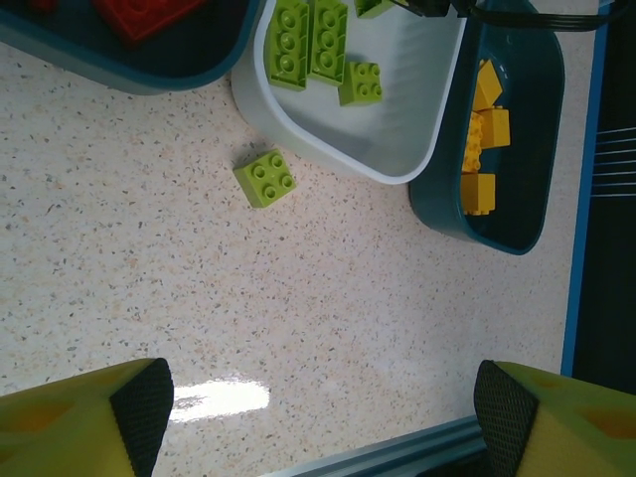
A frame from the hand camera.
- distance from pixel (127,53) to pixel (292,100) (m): 0.118
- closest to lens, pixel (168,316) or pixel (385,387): pixel (168,316)
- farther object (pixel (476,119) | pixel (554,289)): pixel (554,289)
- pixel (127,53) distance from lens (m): 0.229
